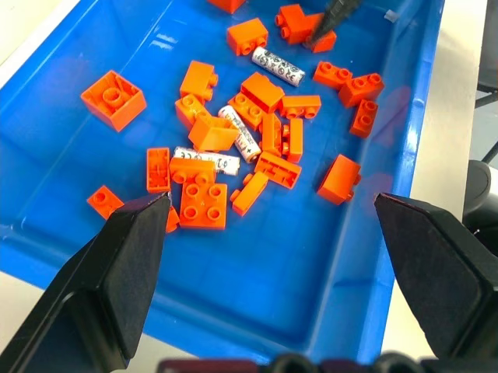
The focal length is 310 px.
1. Which side edge, right or left, could the orange brick seen at x=343, y=176 reach only after the longer sideways trip?
left
2. Trimming the image upward from its lower edge, which of the orange brick seen at x=343, y=176 or the slim silver-white cylindrical battery seen at x=289, y=73 is the first to be trimmed off?
the orange brick
